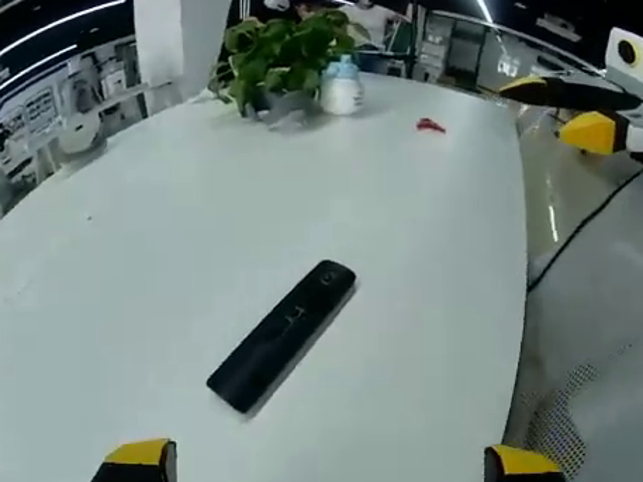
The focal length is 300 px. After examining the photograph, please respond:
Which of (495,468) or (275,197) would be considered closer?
(495,468)

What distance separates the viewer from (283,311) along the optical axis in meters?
0.22

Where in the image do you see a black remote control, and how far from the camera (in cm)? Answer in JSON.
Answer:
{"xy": [284, 335], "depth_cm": 20.7}

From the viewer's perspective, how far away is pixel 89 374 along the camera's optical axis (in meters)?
0.18

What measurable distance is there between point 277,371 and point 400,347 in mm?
95

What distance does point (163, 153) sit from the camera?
0.55m

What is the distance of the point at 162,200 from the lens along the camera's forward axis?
1.292 ft

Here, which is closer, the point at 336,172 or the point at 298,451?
the point at 298,451

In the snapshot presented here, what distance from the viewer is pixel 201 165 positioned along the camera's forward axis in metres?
0.48

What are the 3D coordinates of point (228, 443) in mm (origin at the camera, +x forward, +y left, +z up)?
(155, 64, -129)

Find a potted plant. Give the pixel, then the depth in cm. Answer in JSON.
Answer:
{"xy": [279, 59], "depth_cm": 56.9}

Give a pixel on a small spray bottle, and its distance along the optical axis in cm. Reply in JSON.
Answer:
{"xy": [342, 85], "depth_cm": 62.0}

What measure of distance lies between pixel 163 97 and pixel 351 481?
325.7cm

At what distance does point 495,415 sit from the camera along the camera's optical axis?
0.16 meters

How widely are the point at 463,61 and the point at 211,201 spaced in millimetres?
6028

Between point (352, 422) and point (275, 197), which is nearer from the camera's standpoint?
point (352, 422)

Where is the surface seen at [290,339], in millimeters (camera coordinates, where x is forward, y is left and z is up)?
(205, 23, -70)

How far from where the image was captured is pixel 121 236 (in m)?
0.33

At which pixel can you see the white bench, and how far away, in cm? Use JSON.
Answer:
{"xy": [121, 290], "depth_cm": 26.0}

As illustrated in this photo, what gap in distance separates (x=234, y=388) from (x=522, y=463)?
0.564 feet

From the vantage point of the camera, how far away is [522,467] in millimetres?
58
